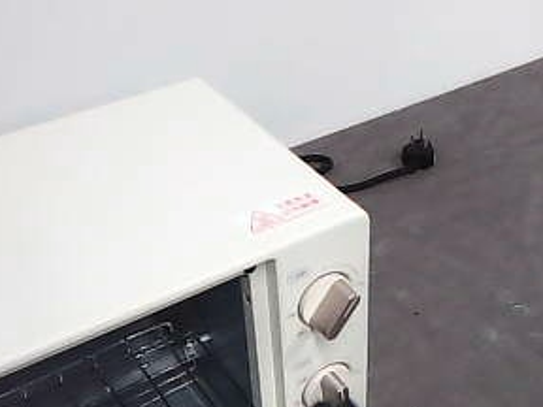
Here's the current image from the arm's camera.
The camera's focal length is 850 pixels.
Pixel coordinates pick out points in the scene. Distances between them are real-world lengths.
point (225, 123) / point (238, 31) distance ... 29.6 centimeters
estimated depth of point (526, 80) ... 103.0 centimeters
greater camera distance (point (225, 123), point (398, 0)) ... point (398, 0)
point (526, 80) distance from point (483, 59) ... 5.9 centimeters
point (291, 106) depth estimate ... 91.5 centimeters
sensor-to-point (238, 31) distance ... 83.8 centimeters
